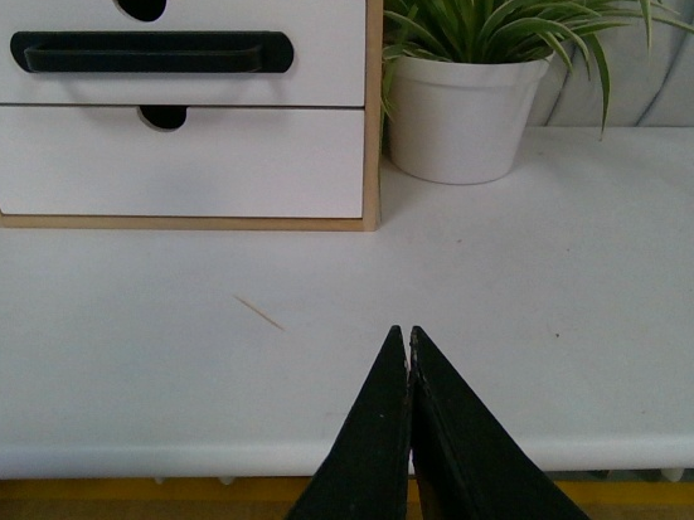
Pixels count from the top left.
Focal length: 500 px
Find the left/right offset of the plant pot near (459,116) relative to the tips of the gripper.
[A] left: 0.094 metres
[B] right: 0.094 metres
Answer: B
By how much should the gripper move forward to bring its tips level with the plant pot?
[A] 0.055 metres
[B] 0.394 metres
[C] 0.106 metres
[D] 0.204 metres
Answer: B
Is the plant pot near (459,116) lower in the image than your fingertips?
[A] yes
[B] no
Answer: B
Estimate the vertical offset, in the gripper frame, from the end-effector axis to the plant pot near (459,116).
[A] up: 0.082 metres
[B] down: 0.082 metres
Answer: B
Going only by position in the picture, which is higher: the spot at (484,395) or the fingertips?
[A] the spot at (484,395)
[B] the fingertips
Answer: B
